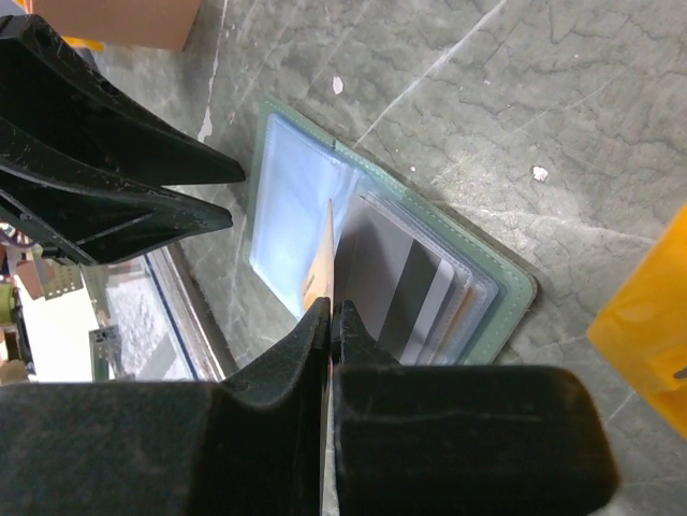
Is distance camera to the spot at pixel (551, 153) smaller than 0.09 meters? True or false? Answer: false
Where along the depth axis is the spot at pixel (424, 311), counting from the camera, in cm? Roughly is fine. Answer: About 15 centimeters.
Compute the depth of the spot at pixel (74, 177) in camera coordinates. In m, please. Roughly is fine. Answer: It's 0.19 meters away.
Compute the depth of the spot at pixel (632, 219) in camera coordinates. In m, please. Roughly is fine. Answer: Maybe 0.10 meters.
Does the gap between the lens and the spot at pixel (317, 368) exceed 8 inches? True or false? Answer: false
